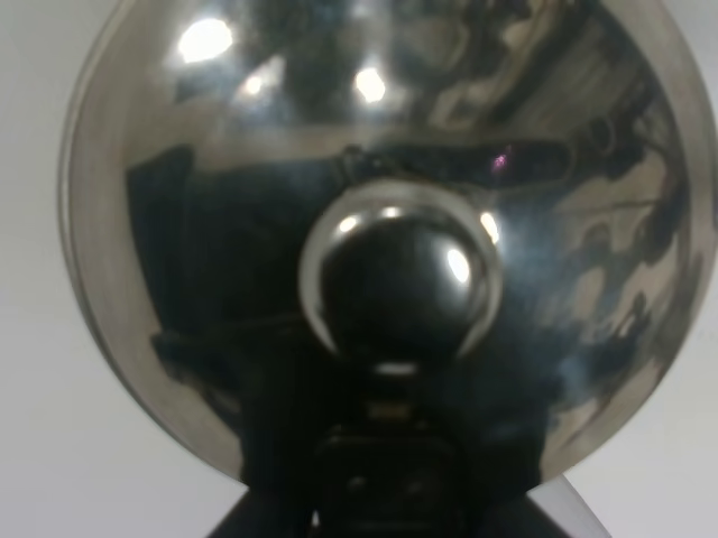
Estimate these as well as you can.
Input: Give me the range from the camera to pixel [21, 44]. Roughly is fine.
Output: approximately 253 mm
